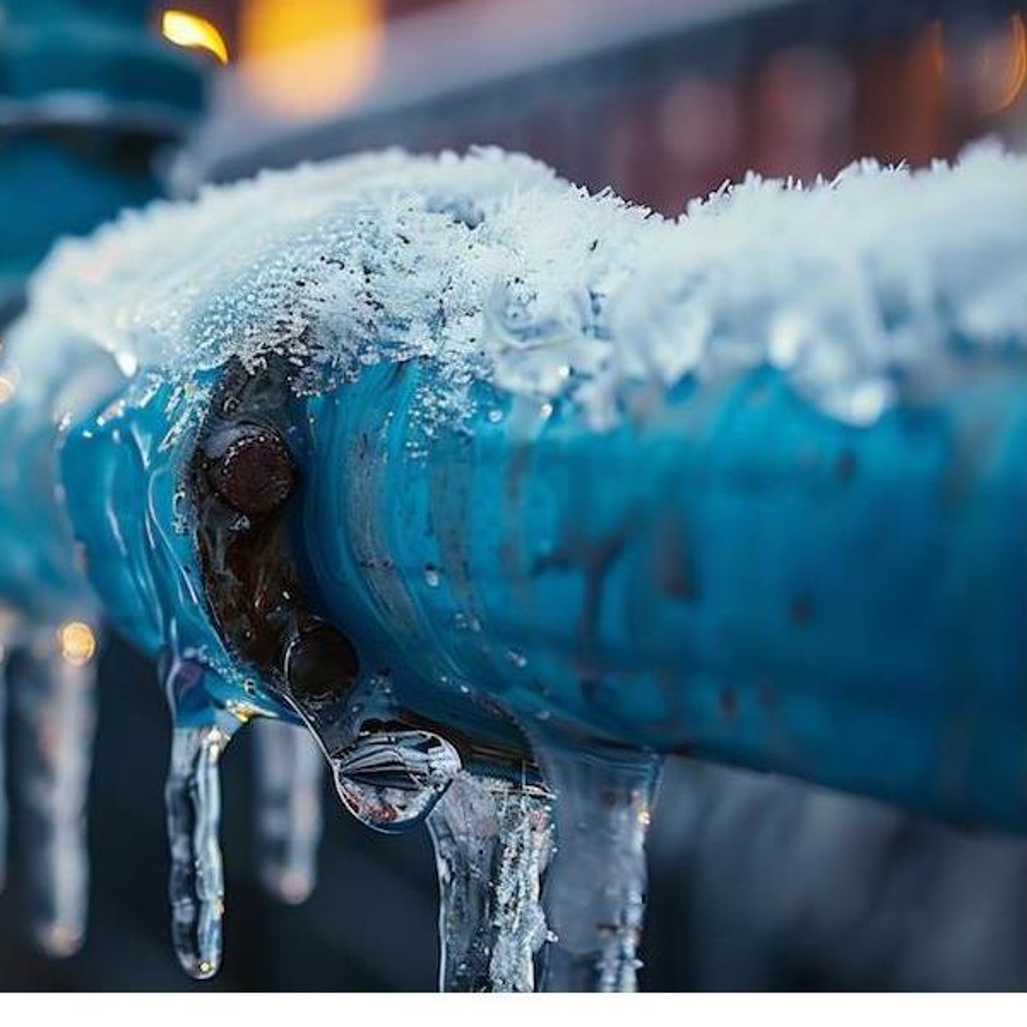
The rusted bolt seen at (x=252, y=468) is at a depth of 29 cm.
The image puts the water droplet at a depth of 29 cm.
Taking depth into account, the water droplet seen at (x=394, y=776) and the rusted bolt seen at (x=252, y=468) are 5 cm apart.
